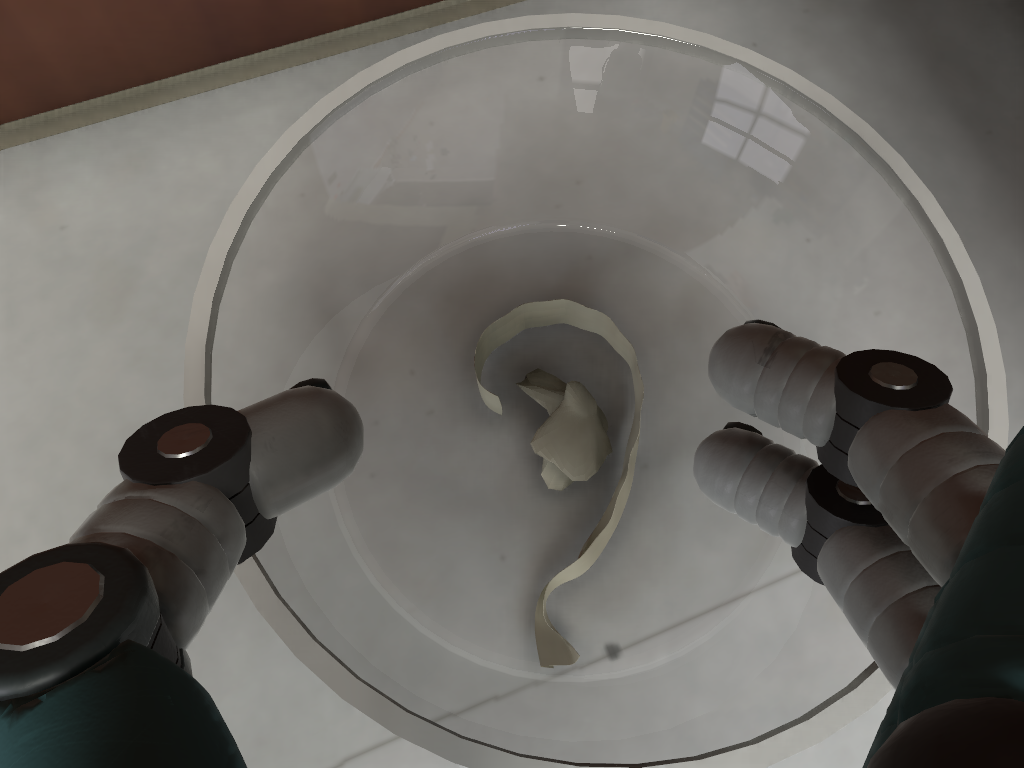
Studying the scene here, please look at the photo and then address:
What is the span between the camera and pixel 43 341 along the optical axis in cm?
28.2

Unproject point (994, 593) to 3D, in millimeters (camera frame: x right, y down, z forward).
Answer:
(34, 15, 52)

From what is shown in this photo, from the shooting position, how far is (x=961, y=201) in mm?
319

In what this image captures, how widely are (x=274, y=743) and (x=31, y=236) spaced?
21.6 centimetres

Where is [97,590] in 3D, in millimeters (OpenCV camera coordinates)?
(-52, 26, 94)

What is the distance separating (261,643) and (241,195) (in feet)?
0.484

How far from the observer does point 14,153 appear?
0.307 m

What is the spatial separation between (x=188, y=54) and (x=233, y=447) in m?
0.258

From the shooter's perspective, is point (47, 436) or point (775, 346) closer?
point (775, 346)

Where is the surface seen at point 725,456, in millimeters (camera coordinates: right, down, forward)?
(39, 13, 136)

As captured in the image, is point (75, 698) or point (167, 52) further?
point (167, 52)

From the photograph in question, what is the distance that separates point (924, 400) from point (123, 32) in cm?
31.3

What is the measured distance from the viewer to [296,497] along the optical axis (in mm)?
128

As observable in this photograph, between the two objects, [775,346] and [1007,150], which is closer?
[775,346]

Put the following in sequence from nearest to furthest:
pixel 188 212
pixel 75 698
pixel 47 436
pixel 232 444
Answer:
pixel 75 698
pixel 232 444
pixel 47 436
pixel 188 212

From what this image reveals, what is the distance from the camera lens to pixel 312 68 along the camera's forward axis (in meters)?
0.327

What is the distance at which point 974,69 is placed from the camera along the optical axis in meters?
0.342

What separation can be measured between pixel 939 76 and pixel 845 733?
0.285 m

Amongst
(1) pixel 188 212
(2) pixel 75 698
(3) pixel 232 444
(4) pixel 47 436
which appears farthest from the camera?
(1) pixel 188 212

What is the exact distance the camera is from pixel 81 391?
276 millimetres

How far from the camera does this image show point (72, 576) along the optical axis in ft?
0.314

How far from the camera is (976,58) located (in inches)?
13.55

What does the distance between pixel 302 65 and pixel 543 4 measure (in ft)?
0.372
